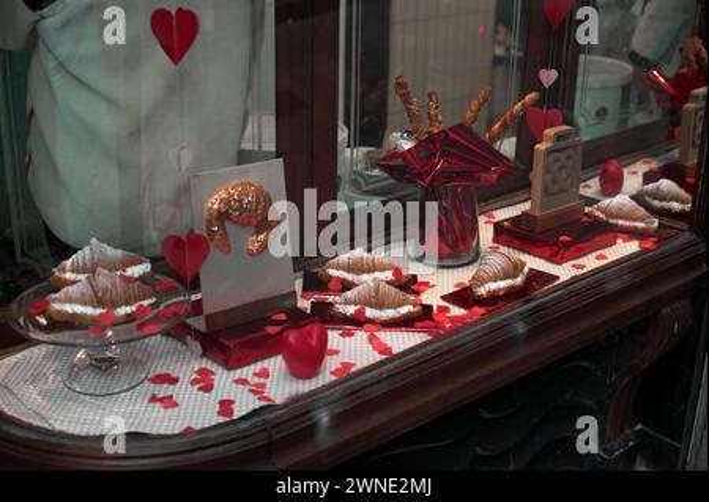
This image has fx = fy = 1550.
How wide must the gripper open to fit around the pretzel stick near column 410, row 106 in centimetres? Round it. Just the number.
3
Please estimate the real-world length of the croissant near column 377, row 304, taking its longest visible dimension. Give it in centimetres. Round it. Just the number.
15
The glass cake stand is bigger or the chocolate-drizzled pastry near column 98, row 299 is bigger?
glass cake stand
